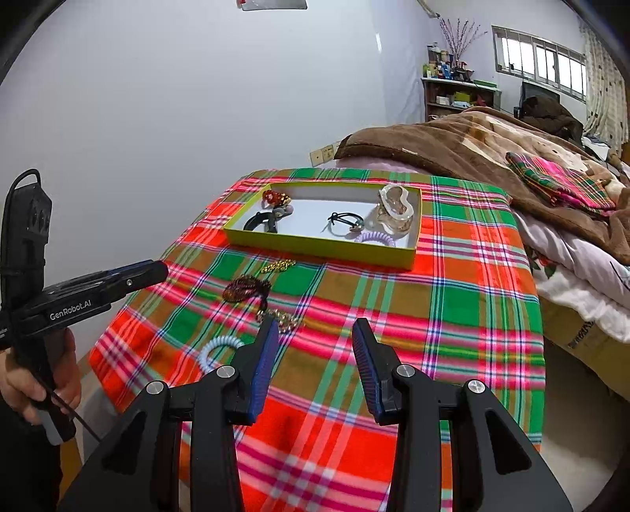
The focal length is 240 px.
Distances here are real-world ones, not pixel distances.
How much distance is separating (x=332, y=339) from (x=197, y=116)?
3.212 ft

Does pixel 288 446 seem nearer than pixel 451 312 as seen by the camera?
Yes

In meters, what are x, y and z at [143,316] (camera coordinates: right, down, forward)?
(-0.250, 0.077, 0.287)

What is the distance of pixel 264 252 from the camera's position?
0.340 m

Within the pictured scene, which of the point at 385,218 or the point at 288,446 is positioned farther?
the point at 385,218

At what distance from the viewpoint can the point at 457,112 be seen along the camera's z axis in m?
1.627

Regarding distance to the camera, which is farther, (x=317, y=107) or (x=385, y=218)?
(x=317, y=107)

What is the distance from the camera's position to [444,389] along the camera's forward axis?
0.069 meters

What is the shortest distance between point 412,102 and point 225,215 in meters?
2.043

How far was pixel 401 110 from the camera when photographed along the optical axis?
5.213 ft

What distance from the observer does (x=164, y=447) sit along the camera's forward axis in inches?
1.79

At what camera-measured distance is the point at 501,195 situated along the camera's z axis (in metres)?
0.338

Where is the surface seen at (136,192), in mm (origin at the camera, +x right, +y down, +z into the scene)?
(-684, -279, 721)

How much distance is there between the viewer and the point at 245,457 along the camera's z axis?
0.148 metres

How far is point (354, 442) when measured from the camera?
0.494 feet

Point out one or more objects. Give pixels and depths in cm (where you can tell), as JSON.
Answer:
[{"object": "dark bead necklace", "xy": [246, 287]}, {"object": "pale blue coil tie", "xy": [214, 351]}, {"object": "yellow-green tray", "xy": [315, 245], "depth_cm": 29.8}, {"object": "gold chain", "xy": [278, 266]}]

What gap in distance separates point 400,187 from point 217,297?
301 mm

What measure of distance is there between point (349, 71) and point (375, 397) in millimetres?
1614
